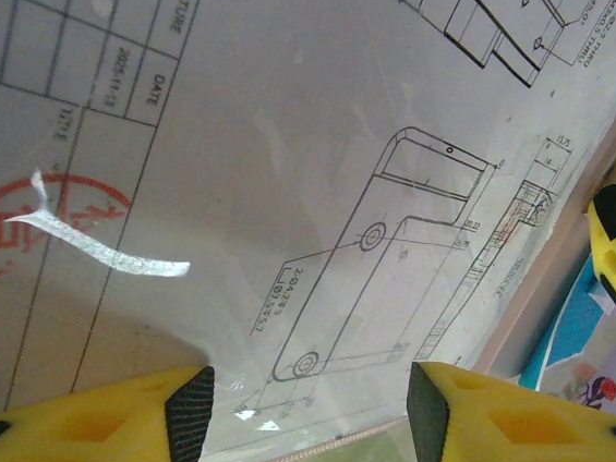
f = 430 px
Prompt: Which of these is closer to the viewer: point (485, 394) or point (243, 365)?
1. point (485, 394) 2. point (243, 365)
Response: 1

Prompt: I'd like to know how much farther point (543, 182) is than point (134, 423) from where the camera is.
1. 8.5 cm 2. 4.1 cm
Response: 1

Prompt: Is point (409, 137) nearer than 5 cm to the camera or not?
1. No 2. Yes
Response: 1

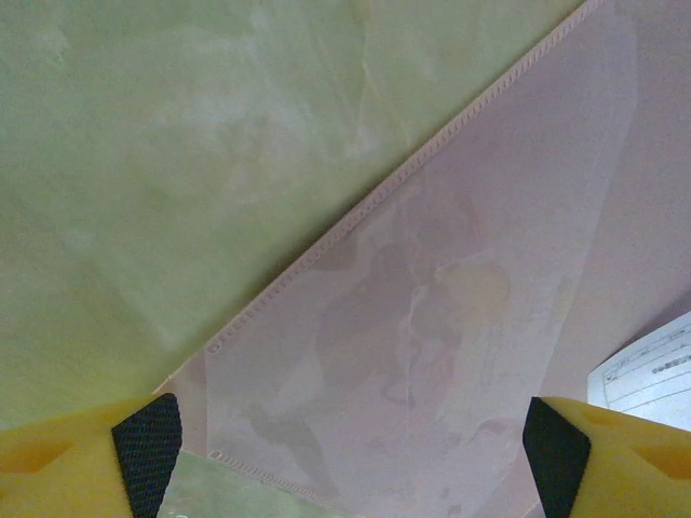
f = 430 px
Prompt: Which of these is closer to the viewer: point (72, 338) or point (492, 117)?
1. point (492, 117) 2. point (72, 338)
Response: 2

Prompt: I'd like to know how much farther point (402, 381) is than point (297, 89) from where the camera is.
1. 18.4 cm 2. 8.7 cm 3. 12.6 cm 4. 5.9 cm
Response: 4

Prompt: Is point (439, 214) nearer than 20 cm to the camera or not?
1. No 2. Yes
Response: 2

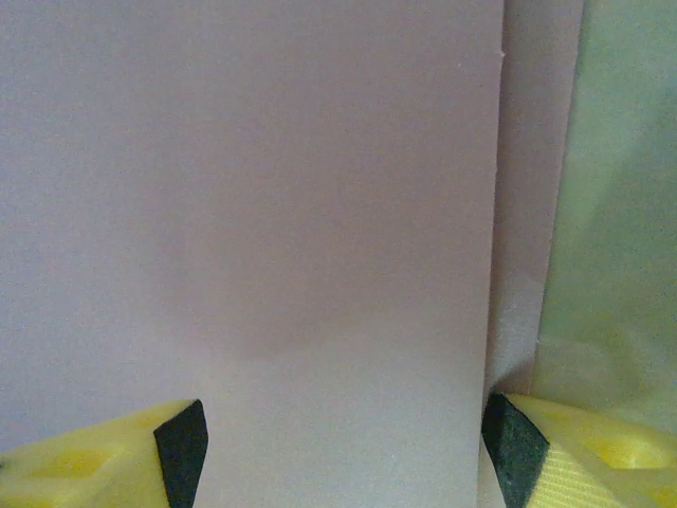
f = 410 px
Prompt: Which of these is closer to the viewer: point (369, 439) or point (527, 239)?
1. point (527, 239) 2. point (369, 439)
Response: 1

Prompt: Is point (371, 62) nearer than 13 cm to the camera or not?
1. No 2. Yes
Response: 2

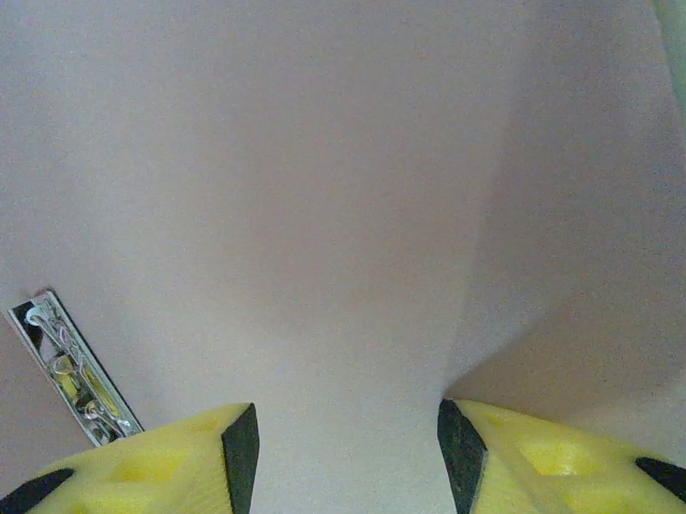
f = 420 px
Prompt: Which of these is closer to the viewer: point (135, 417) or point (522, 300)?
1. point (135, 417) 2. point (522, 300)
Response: 2

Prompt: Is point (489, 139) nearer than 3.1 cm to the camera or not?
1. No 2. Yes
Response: 1

